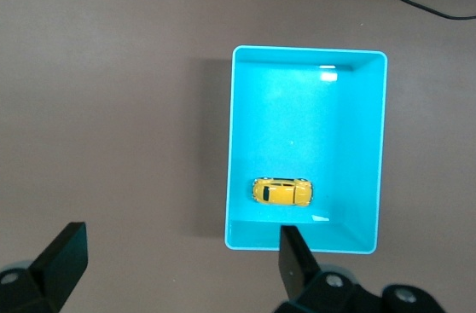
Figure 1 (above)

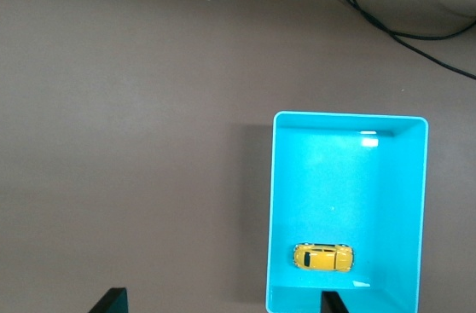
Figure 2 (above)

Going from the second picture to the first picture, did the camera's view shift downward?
Yes.
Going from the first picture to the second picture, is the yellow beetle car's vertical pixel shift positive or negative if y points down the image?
Positive.
